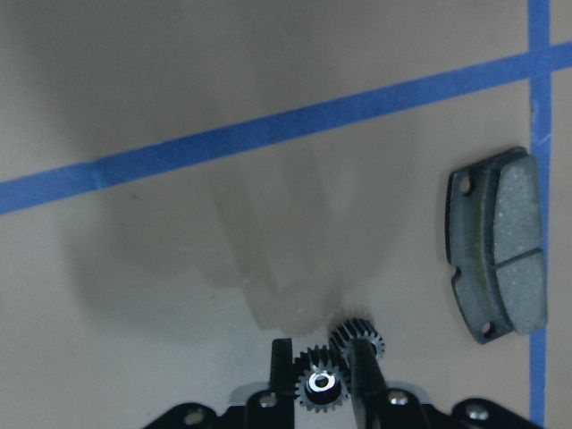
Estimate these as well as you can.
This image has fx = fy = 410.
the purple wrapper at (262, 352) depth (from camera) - Can't see any purple wrapper.
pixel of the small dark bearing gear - (319, 385)
